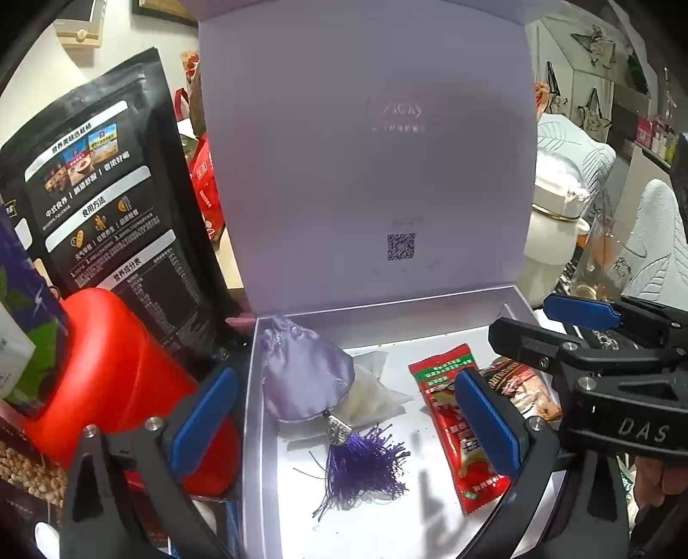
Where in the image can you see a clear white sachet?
[379,397]

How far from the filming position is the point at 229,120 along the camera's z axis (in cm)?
11.6

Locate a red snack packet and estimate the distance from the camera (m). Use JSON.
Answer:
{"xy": [455, 434], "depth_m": 0.157}

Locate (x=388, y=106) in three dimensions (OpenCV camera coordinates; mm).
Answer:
(25, -102, 119)

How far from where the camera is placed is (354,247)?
165 mm

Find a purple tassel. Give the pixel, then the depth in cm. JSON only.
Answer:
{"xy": [366, 468], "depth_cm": 13.2}

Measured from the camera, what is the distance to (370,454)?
0.428 ft

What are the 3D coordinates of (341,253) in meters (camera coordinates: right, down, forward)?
(-0.001, -0.024, 0.167)

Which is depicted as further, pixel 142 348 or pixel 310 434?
pixel 310 434

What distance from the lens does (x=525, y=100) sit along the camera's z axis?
0.109 meters

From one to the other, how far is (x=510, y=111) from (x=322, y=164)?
0.130m

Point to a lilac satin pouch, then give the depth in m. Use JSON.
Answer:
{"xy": [308, 379], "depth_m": 0.150}

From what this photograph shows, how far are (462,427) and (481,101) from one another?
0.220m

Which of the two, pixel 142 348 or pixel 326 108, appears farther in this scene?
pixel 326 108

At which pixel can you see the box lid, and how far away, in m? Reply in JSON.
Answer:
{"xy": [366, 150], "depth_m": 0.133}

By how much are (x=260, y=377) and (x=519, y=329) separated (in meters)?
0.156

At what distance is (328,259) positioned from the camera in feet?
0.554

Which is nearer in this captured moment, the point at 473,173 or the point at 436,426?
the point at 473,173

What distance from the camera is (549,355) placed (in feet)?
0.255

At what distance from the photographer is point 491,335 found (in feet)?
0.388

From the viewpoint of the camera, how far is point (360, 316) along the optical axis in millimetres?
197

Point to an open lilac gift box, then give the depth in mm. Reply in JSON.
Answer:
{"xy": [267, 473], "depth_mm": 136}

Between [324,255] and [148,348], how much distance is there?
11.8 centimetres
